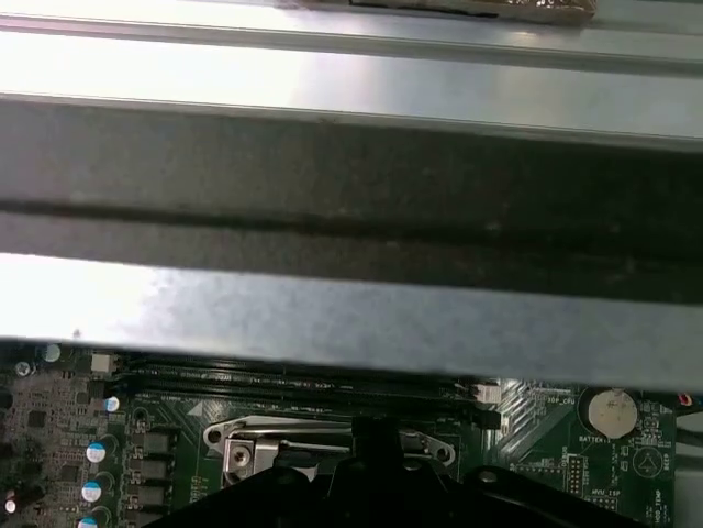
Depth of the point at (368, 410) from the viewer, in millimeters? 178 mm.
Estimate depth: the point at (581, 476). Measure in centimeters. 17.7 cm.
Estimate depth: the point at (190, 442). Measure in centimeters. 17.8 cm.
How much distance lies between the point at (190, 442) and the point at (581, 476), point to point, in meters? 0.161 m.
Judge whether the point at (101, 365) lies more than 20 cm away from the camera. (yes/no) No.
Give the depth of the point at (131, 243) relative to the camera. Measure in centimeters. 3.4 cm.
